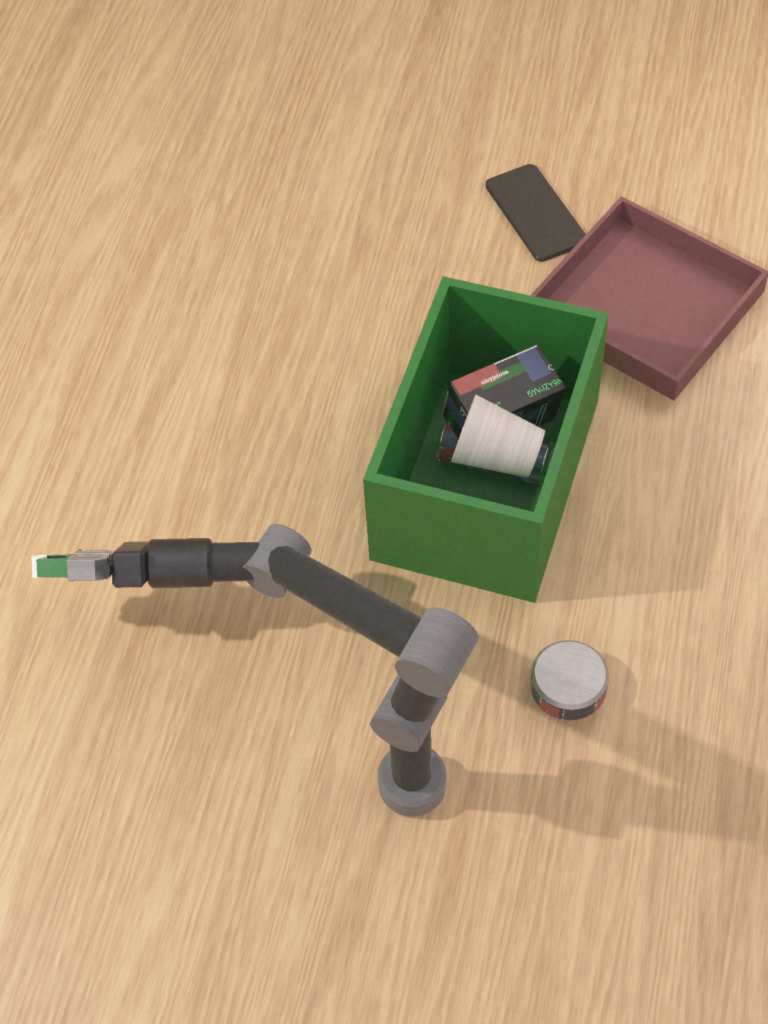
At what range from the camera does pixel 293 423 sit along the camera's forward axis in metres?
2.074

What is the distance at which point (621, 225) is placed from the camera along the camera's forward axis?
222.7cm

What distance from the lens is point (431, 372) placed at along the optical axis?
1.989 metres

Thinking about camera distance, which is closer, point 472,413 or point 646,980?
point 646,980

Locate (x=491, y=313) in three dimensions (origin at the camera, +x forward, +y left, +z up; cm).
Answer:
(198.2, -12.7, 23.4)

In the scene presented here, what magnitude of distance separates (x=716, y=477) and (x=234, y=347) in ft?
2.055

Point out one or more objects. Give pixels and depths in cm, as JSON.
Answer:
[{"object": "box", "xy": [508, 389], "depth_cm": 193.7}, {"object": "cup", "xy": [498, 440], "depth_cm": 184.2}]

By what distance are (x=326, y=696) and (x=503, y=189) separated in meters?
0.784

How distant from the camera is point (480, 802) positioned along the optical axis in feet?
5.887

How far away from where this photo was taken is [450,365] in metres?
2.091

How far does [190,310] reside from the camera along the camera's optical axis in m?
2.177

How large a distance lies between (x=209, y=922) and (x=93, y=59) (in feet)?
4.312

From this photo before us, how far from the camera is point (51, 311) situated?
218.4cm

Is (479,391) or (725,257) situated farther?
(725,257)

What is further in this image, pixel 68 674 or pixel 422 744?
pixel 68 674

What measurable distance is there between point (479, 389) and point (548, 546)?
0.648 ft

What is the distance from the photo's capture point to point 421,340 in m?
1.921

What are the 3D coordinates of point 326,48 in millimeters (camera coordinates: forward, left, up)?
(2435, 83, 672)
